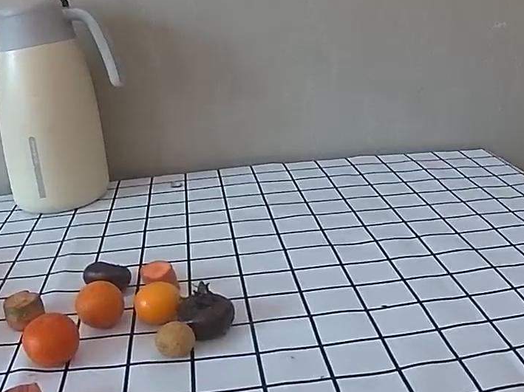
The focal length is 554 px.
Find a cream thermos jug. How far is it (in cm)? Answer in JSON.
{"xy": [50, 115], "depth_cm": 62.8}
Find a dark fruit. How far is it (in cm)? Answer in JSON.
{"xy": [209, 314], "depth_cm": 40.5}
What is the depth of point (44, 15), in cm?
58.6
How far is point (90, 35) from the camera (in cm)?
66.3
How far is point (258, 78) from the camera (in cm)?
72.5
